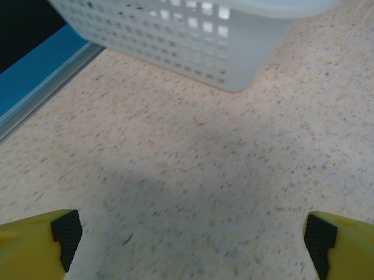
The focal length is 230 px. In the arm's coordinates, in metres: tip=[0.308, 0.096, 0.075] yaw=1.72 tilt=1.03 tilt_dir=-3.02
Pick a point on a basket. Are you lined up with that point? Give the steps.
Basket: pixel (193, 52)
Spot straight below the gripper: (184, 244)
Gap right in the image ≈ 0.002 m
Gap up in the image ≈ 0.130 m
Image right, in the arm's axes = (cos(yaw), sin(yaw)) = (cos(1.72), sin(1.72)) = (-0.149, 0.989)
Image up, in the arm's axes = (-sin(yaw), cos(yaw)) = (-0.989, -0.149)
Move = gap right × image right + gap up × image up = 0.002 × (-0.149, 0.989) + 0.130 × (-0.989, -0.149) = (-0.129, -0.017) m
Target = tip + move = (0.308, 0.096) + (-0.129, -0.017) = (0.179, 0.079) m
Length of the move = √((-0.129)² + (-0.017)²) = 0.130 m
Lined up (within 0.02 m)? 0.130 ≥ 0.02, so no
